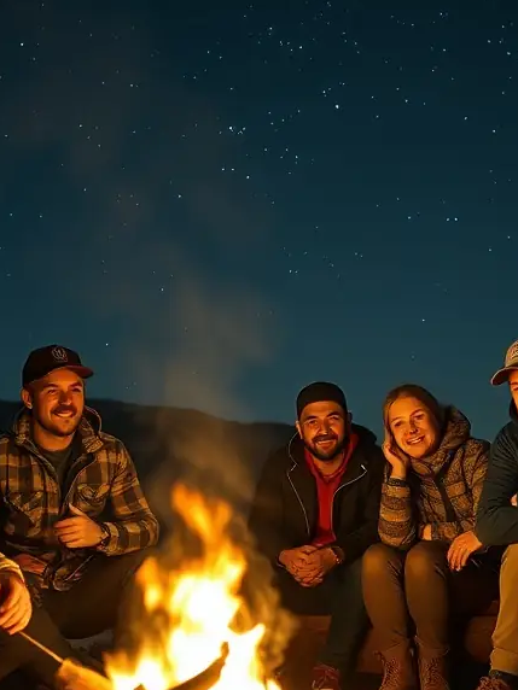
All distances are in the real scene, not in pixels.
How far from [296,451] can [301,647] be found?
1.41 metres

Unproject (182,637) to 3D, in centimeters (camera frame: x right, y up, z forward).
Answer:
(-37, -144, 484)

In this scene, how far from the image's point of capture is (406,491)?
6.66m

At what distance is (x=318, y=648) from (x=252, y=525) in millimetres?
1006

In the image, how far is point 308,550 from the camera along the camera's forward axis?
6.82 m

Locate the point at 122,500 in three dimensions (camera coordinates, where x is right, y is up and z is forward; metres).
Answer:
(-0.95, -1.09, 6.93)

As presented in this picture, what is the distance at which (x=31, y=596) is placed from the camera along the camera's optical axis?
6319 millimetres

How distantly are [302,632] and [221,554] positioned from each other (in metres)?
1.45

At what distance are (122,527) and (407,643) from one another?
2.07 metres

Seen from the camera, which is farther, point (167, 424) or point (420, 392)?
point (167, 424)

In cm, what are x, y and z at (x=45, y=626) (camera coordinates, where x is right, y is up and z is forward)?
(-133, -177, 620)

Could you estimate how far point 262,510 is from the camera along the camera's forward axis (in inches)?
285

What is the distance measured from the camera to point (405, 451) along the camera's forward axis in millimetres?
6683

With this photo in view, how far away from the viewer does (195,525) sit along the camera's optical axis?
5.98 meters

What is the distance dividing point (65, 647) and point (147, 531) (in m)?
0.95

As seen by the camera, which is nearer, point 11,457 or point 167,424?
point 11,457

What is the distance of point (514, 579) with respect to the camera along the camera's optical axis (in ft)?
18.5

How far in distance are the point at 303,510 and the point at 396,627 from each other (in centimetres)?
117

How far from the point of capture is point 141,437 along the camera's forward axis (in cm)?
3943

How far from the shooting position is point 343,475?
23.4 feet
